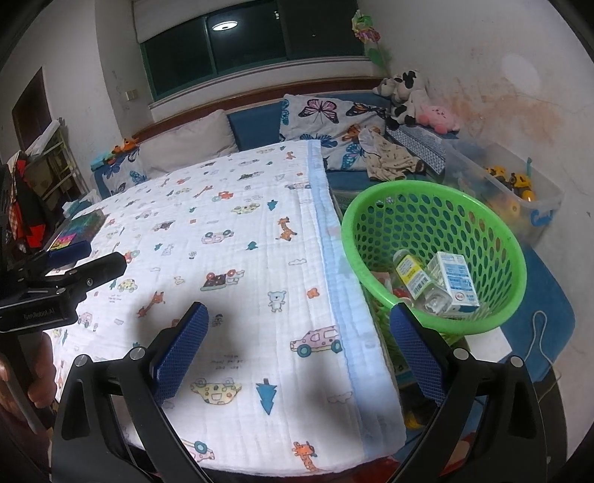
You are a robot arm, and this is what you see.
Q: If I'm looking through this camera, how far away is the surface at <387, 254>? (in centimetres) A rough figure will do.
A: It's 42 cm away.
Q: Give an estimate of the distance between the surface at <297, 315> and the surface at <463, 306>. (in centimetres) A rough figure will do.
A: It comes to 25 cm.
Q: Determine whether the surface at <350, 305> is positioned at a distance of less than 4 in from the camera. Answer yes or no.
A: No
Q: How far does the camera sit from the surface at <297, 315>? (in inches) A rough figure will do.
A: 9 in or so.
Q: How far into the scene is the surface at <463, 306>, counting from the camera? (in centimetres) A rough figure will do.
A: I'd estimate 27 cm.
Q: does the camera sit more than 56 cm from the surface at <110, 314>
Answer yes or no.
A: No
